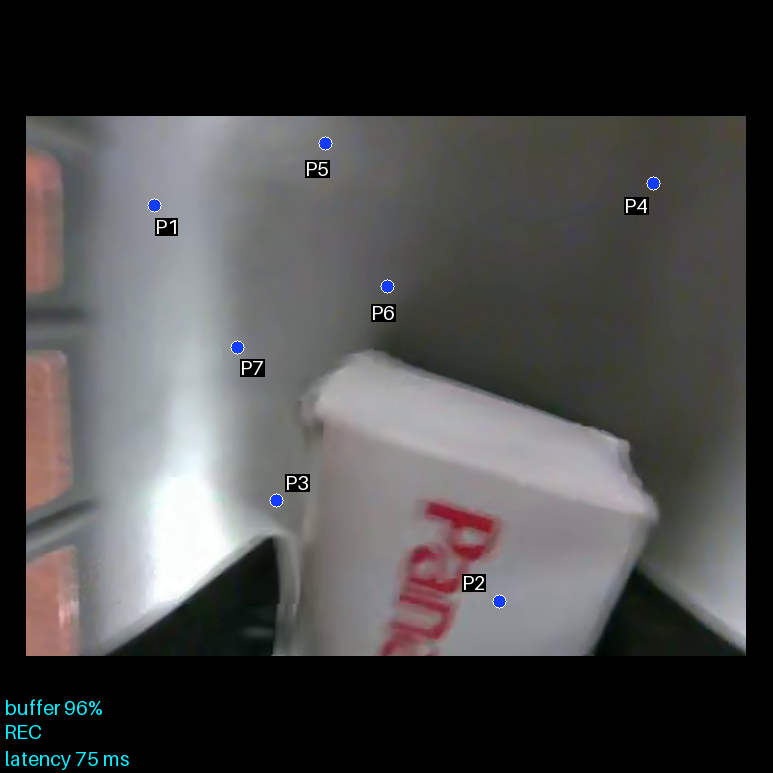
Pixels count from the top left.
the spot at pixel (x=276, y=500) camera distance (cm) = 10.5
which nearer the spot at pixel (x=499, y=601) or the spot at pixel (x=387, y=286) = spot at pixel (x=499, y=601)
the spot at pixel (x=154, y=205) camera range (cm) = 9.3
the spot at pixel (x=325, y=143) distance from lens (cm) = 8.6
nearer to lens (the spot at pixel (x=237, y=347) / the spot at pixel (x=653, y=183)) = spot at pixel (x=653, y=183)
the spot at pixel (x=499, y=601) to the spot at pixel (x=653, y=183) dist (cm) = 6.6
